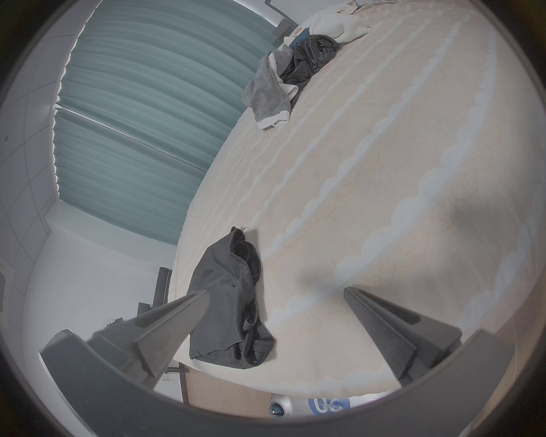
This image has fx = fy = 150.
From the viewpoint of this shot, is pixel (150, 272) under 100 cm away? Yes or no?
No.

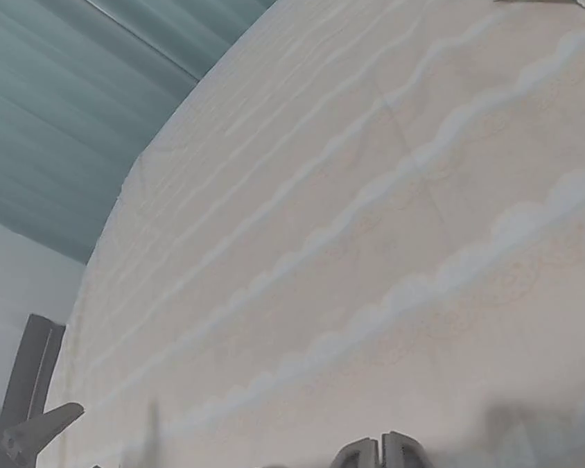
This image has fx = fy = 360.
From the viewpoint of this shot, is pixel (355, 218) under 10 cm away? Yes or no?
No.

